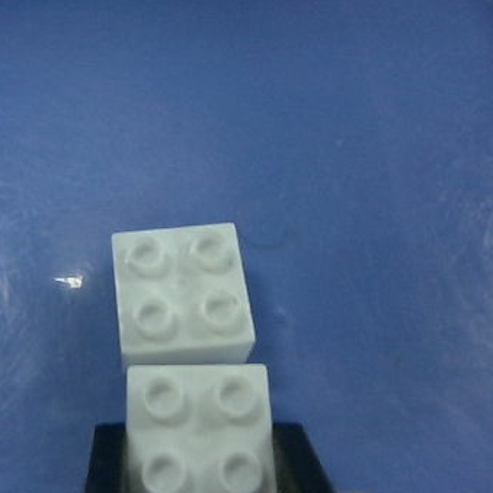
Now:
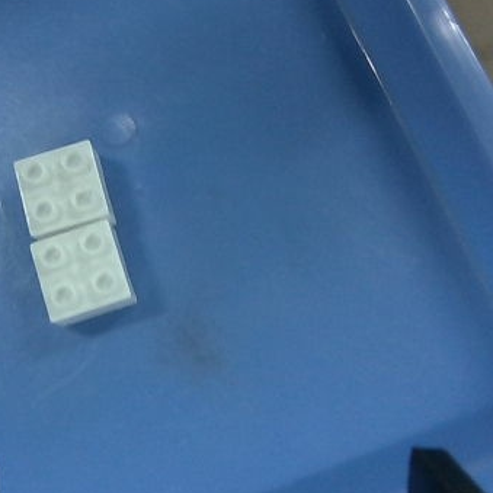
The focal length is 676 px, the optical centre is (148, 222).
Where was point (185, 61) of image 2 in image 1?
[380, 163]
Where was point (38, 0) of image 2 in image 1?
[195, 35]
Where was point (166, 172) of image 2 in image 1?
[327, 304]
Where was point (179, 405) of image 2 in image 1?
out of view
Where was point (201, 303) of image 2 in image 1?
out of view
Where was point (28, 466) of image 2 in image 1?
out of view
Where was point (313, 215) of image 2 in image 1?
out of view
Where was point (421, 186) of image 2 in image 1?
out of view
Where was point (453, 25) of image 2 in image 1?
out of view
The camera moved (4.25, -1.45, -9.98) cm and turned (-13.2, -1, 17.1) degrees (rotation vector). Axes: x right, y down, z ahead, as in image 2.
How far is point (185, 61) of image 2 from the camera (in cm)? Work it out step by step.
Same point in image 1: (380, 163)
Lens distortion: small
Corrected for the turn = (380, 163) rotated by (13.2, 1, -17.1) degrees = (354, -72)
Disparity in x = 354 - 185 = 169 px
Pixels from centre = 354 - 148 = 206 px
Depth = (focal length · move right - pixels from centre · move ahead) / disparity = (676 · 4.25 - 206 · (-9.98)) / 169 = (2873 - (-2055.88)) / 169 = 4928.88 / 169 = 29.2 cm
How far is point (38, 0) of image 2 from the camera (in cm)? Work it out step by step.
Same point in image 1: (195, 35)
Lens distortion: small
Corrected for the turn = (195, 35) rotated by (13.2, 1, -17.1) degrees = (124, -154)
Disparity in y = -154 - 0 = -154 px
Pixels from centre = -154 - 222 = -376 px
Depth = (focal length · move down - pixels from centre · move ahead) / disparity = (676 · (-1.45) - (-376) · (-9.98)) / (-154) = (-980.2 - 3752.48) / (-154) = -4732.68 / (-154) = 30.7 cm
